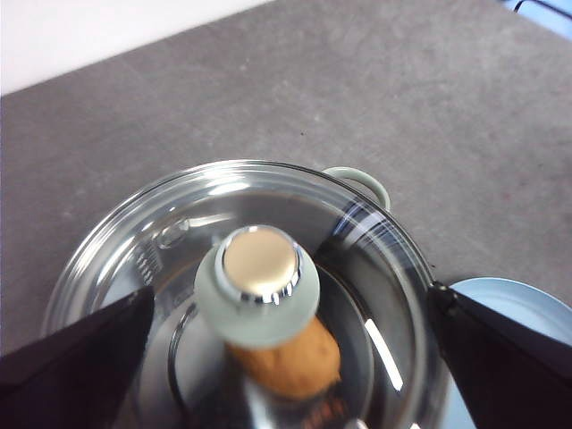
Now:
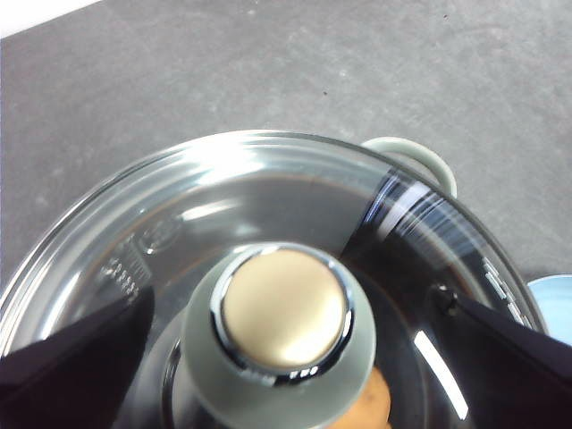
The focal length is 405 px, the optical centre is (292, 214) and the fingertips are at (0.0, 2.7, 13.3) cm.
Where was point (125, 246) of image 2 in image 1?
[148, 239]
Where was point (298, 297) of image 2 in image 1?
[269, 257]
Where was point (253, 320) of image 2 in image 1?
[241, 267]
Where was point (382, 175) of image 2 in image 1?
[336, 194]
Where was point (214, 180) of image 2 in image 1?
[213, 195]
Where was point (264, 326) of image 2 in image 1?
[247, 271]
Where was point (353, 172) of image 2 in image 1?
[315, 191]
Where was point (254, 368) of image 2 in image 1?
[241, 294]
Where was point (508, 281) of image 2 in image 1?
[421, 269]
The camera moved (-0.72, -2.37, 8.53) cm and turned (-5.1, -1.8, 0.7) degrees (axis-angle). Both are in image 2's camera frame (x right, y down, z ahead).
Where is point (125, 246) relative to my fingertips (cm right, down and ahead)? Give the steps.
Same point in image 1: (148, 239)
Lens distortion: small
With the camera's turn undone = (148, 239) rotated by (5.1, 1.8, -0.7) degrees = (163, 204)
Disparity in y = 204 - 246 = -42 px
Pixels from centre = 204 - 214 = -10 px
Depth = (focal length * move down - pixels from centre * move ahead) / disparity = (405 * (-2.37) - (-10) * 8.53) / (-42) = (-959.85 - (-85.3)) / (-42) = -874.55 / (-42) = 20.8 cm
Right of the camera = (x - centre x) * depth / focal length = (125 - 292) * 20.8 / 405 = -8.6 cm
Down from the camera = (y - centre y) * depth / focal length = (246 - 214) * 20.8 / 405 = 1.6 cm
From the fingertips = (right, down, depth) - fingertips = (-8.6, 1.6, 20.8) - (0.0, 2.7, 13.3) = (-8.6, -1.1, 7.5) cm
Between the fingers? no
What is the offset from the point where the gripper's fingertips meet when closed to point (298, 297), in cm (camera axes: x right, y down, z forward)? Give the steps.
Same point in image 1: (269, 257)
Lens distortion: small
With the camera's turn undone = (269, 257) rotated by (5.1, 1.8, -0.7) degrees = (282, 221)
Disparity in y = 221 - 297 = -76 px
Pixels from centre = 221 - 214 = 7 px
Depth = (focal length * move down - pixels from centre * move ahead) / disparity = (405 * (-2.37) - 7 * 8.53) / (-76) = (-959.85 - 59.71) / (-76) = -1019.56 / (-76) = 13.4 cm
Right of the camera = (x - centre x) * depth / focal length = (298 - 292) * 13.4 / 405 = 0.2 cm
Down from the camera = (y - centre y) * depth / focal length = (297 - 214) * 13.4 / 405 = 2.7 cm
From the fingertips = (right, down, depth) - fingertips = (0.2, 2.7, 13.4) - (0.0, 2.7, 13.3) = (0.2, 0.0, 0.1) cm
Between the fingers? yes
